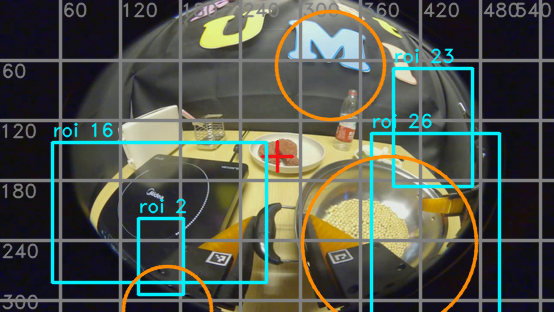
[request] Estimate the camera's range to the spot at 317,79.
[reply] about 45 cm
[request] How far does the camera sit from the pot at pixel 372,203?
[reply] about 22 cm
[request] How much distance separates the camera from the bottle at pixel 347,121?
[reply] about 40 cm
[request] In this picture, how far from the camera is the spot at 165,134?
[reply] about 36 cm
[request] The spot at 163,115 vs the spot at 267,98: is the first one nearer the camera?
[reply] yes
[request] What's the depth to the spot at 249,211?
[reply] about 24 cm
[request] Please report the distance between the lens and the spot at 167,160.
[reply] about 26 cm
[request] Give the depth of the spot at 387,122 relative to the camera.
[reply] about 48 cm
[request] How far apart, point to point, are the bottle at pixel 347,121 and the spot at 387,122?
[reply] about 32 cm
